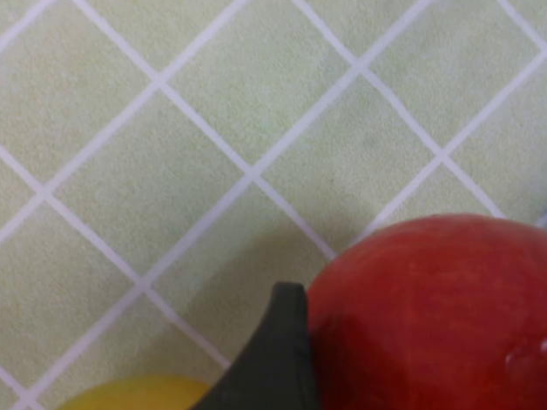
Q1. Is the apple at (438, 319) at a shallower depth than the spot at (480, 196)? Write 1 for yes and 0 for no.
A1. 1

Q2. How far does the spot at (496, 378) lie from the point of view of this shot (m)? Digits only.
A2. 0.081

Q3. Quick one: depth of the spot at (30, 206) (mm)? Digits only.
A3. 167

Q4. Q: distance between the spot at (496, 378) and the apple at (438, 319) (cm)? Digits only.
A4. 1.2

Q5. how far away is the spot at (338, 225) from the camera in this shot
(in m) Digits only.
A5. 0.175

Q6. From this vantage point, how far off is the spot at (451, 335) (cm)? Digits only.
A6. 8.5

